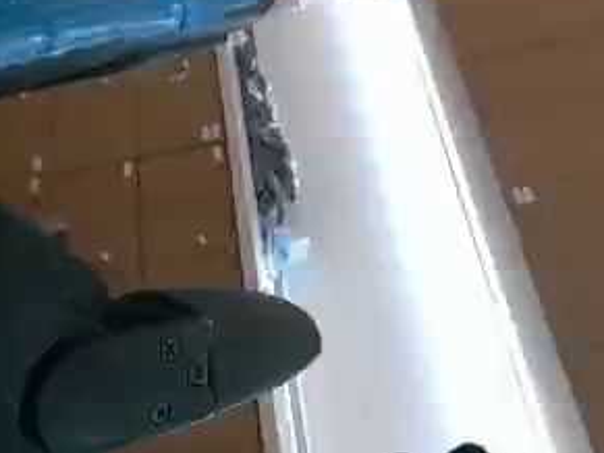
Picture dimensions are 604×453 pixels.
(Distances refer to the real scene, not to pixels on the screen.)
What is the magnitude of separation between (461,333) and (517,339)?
204 mm

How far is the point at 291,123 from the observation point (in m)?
2.719

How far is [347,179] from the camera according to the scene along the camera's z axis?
258.9cm

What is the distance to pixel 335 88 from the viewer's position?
2.765m

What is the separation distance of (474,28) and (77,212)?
1359 millimetres

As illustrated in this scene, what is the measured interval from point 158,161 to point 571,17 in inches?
53.61

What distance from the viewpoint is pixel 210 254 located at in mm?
2204

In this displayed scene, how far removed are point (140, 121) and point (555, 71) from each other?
1.263m

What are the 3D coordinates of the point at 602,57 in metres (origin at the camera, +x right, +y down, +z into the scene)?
(0.911, -0.513, 2.462)

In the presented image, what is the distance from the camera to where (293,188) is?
2.594m

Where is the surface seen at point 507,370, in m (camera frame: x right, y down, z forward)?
(0.553, 0.388, 2.211)

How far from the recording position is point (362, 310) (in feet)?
7.776

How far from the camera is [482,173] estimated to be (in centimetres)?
240.4

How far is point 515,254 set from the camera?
224.6 centimetres

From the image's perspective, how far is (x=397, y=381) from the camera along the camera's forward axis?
7.403ft

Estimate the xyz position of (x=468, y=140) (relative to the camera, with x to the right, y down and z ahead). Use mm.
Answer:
(503, -262, 2477)

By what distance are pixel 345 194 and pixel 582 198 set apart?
2.336ft

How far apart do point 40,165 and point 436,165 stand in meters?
1.204
